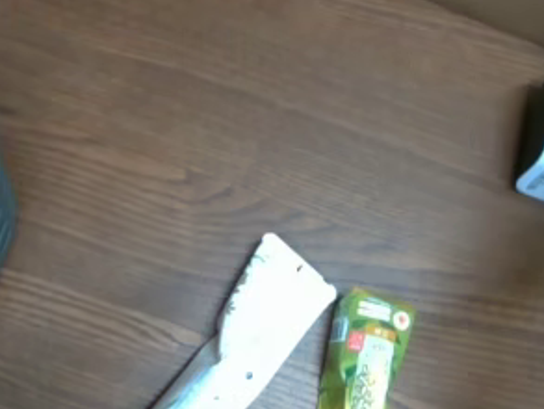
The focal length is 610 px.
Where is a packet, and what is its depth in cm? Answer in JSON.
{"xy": [374, 318], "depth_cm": 45.6}
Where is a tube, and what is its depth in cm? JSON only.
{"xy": [283, 294], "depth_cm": 46.5}
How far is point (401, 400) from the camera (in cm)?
49.1
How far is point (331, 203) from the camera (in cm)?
51.9
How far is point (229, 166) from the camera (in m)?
0.510
